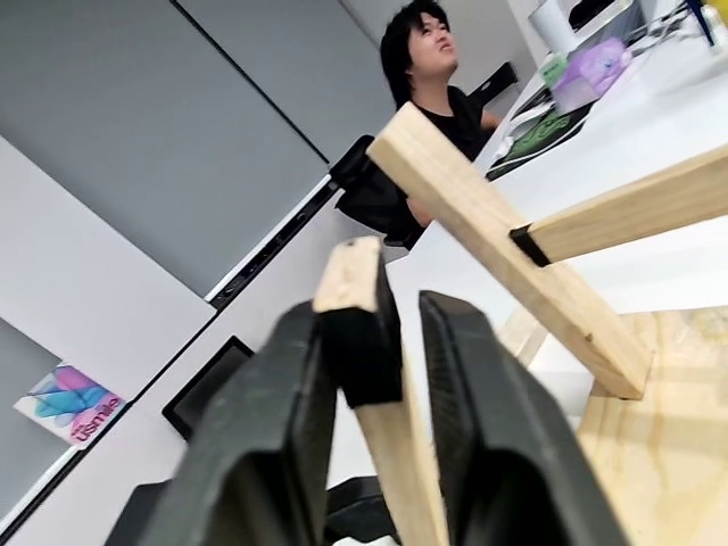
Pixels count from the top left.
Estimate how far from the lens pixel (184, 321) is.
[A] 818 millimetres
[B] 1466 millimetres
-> [B] 1466 millimetres
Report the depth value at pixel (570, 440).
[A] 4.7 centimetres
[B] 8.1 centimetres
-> [A] 4.7 centimetres
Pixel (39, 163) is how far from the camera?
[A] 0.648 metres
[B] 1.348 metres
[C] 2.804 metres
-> [B] 1.348 metres
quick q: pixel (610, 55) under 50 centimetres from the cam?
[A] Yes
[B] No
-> [B] No
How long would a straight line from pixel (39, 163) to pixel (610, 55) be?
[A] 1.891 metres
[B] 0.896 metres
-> [A] 1.891 metres
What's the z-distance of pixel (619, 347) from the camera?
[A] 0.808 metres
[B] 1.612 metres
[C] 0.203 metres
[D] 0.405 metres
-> [C] 0.203 metres
